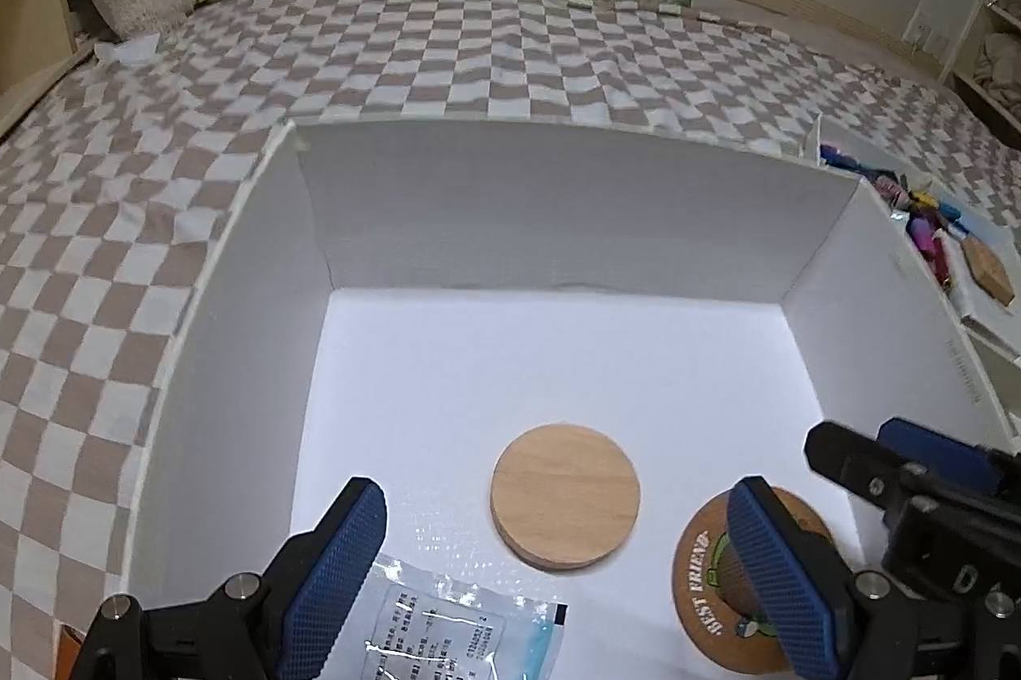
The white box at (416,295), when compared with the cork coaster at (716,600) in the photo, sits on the left.
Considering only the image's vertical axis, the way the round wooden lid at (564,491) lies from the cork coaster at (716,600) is up.
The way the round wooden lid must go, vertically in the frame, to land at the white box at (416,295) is up.
